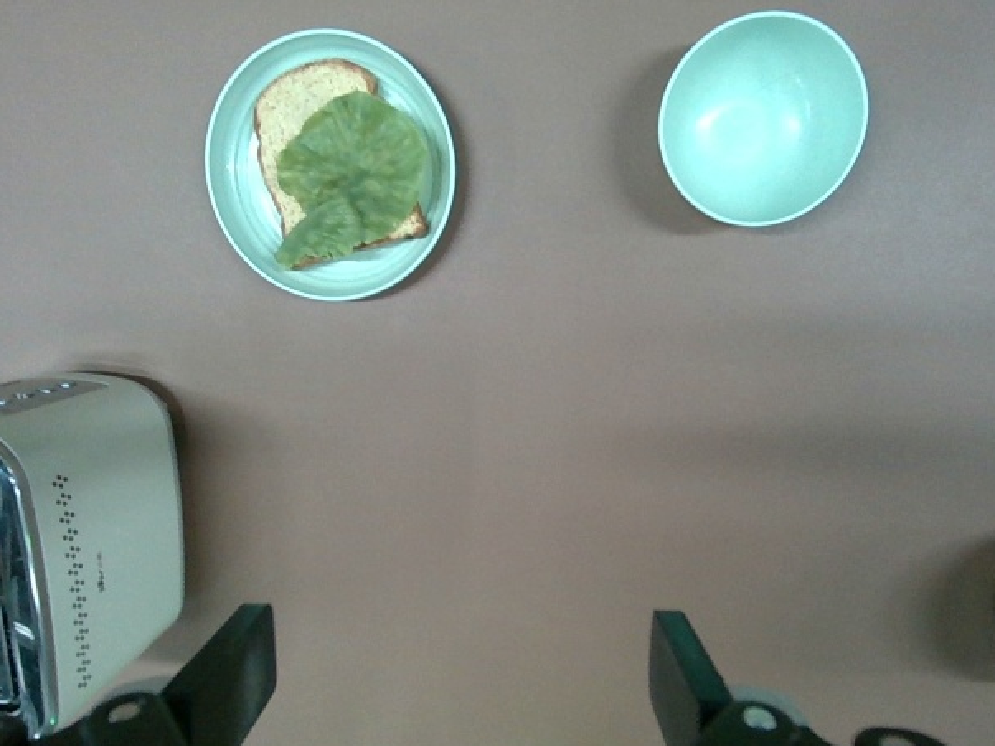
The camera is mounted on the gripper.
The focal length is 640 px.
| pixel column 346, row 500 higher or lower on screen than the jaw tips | higher |
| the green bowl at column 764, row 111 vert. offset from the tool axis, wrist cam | up 24.7 cm |
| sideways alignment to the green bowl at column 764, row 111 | right 19.9 cm |
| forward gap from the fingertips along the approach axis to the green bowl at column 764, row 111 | 31.8 cm |
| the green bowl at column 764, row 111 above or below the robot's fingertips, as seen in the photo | above |
